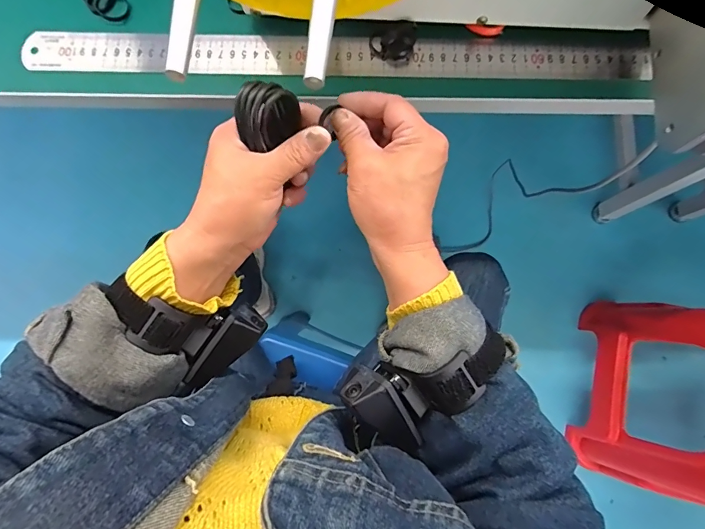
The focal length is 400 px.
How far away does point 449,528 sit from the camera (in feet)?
0.56

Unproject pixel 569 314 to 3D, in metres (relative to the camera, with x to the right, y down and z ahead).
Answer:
(0.584, 0.136, 1.076)

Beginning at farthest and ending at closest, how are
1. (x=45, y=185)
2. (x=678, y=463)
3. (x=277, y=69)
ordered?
(x=45, y=185)
(x=678, y=463)
(x=277, y=69)

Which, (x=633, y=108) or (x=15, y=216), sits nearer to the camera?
(x=633, y=108)

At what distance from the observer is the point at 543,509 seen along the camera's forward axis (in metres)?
0.23

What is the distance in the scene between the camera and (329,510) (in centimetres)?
17.2

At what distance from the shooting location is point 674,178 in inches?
33.02

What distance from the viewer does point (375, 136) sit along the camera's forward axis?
0.949ft

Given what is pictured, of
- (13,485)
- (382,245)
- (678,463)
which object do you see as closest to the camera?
(13,485)

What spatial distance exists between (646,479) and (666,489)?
0.04 m

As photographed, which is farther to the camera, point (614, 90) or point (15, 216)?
point (15, 216)

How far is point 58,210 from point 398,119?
1746 millimetres

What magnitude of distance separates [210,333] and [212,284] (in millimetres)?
38

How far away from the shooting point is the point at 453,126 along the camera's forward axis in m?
1.04

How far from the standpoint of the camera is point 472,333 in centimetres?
25.3

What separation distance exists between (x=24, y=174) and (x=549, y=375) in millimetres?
1829

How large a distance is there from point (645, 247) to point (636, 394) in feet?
1.52

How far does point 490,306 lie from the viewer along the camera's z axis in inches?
21.16

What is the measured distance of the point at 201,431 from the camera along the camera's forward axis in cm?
20.4

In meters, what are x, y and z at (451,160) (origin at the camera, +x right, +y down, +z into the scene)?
(0.271, -0.285, 1.094)

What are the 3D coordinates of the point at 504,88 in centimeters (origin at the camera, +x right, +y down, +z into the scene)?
(12.8, -14.9, 33.7)

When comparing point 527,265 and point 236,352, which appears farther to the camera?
point 527,265

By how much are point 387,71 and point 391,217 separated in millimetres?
165
